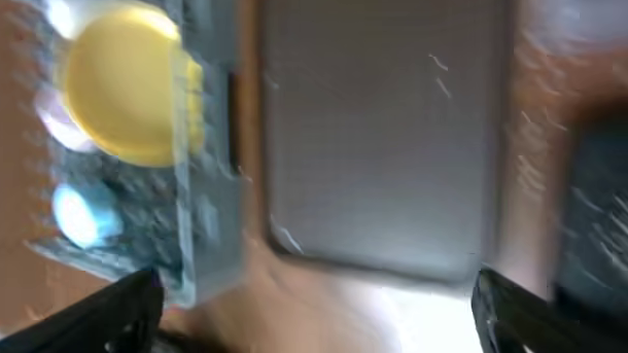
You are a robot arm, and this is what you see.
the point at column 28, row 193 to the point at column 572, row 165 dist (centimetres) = 103.4
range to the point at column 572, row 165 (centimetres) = 30.3
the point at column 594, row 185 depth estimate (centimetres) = 29.6
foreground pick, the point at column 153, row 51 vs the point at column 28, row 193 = point at column 153, row 51
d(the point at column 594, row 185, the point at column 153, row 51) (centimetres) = 49.1
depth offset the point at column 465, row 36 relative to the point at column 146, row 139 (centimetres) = -8.2
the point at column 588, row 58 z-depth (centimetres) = 29.0
